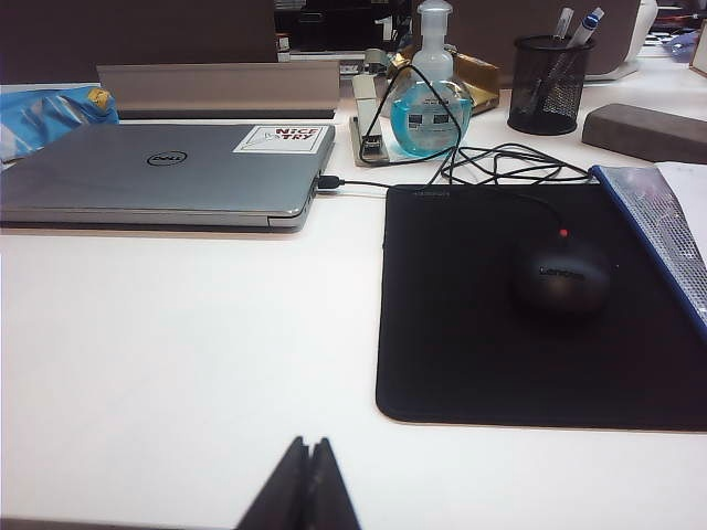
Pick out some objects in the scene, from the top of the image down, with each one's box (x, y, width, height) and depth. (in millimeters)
- clear pump bottle: [390, 0, 83, 157], 545 mm
- white marker: [567, 7, 37, 40], 554 mm
- blue plastic wrapper: [664, 31, 35, 32], 934 mm
- black mesh pen holder: [507, 35, 87, 100], 599 mm
- black cable: [317, 64, 274, 168], 558 mm
- blue plastic wrapper: [0, 86, 118, 76], 629 mm
- gray whiteboard eraser: [582, 104, 125, 59], 534 mm
- gray laptop: [0, 124, 334, 107], 486 mm
- black mouse pad: [377, 184, 330, 247], 308 mm
- black computer mouse: [511, 231, 100, 85], 322 mm

